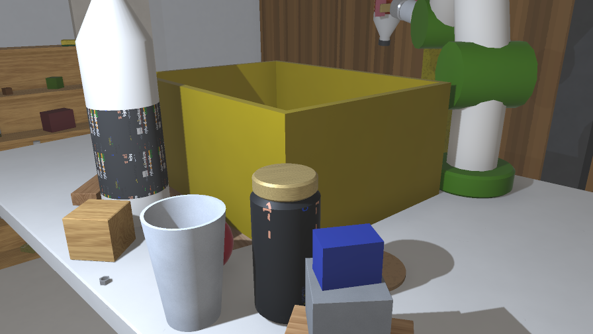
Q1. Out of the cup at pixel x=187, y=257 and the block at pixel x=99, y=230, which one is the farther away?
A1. block

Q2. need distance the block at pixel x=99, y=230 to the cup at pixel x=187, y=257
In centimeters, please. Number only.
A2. 18

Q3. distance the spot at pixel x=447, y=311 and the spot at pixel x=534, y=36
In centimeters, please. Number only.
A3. 262

